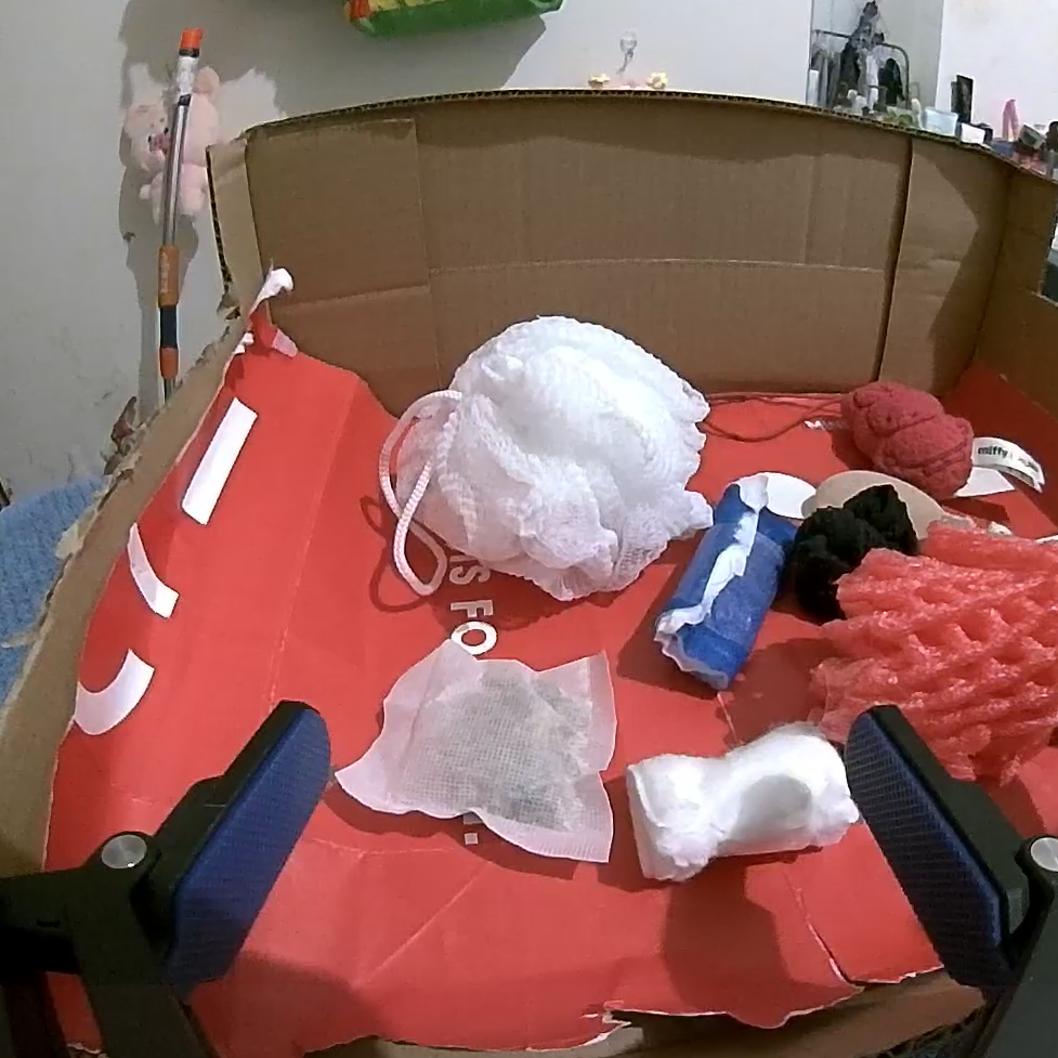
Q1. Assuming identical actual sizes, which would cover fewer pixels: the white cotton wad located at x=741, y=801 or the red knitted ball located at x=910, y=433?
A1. The red knitted ball.

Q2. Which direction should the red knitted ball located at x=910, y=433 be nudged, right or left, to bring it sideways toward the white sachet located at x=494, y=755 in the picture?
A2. Left.

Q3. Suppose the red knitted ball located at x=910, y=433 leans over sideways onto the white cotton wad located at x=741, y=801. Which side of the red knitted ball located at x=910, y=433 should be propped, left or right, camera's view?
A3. Left.

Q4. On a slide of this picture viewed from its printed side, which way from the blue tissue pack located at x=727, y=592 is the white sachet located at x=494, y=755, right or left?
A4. Left.

